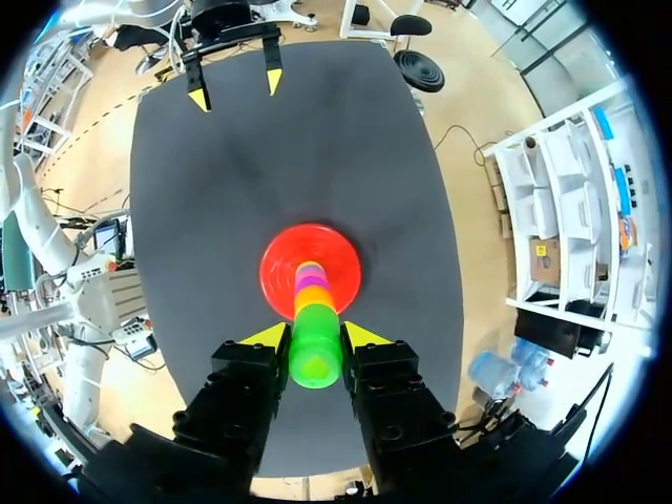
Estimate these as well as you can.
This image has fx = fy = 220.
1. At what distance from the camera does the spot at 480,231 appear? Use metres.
It's about 1.156 meters away.
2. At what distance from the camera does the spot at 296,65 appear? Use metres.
It's about 0.377 meters away.
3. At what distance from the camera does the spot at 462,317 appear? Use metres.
It's about 0.396 meters away.
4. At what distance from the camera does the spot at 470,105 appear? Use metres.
It's about 1.156 meters away.
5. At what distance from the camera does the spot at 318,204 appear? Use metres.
It's about 0.383 meters away.
